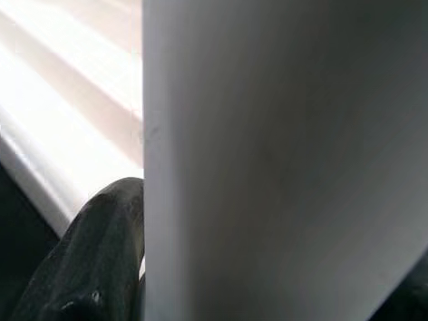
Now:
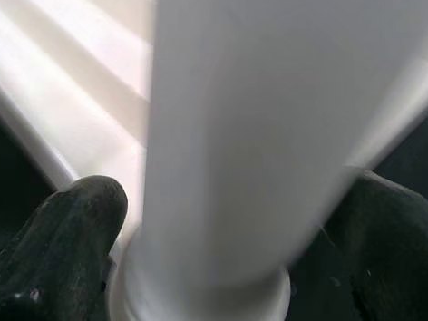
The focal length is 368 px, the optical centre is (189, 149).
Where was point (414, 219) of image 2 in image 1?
on the gripper
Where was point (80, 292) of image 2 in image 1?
on the gripper
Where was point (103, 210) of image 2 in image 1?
moved
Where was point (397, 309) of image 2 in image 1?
on the gripper
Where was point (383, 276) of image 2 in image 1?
on the gripper
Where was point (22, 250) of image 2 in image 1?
on the gripper
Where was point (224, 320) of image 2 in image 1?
out of view
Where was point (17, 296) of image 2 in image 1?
on the gripper
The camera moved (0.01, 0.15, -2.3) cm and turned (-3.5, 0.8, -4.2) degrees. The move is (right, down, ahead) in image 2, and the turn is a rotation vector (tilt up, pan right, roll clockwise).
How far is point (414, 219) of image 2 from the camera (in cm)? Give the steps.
Same point in image 1: it moves with the camera, so can't triangulate
Depth ≈ 7.2 cm
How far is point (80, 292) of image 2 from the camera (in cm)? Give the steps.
Same point in image 1: it moves with the camera, so can't triangulate
Depth ≈ 6.8 cm
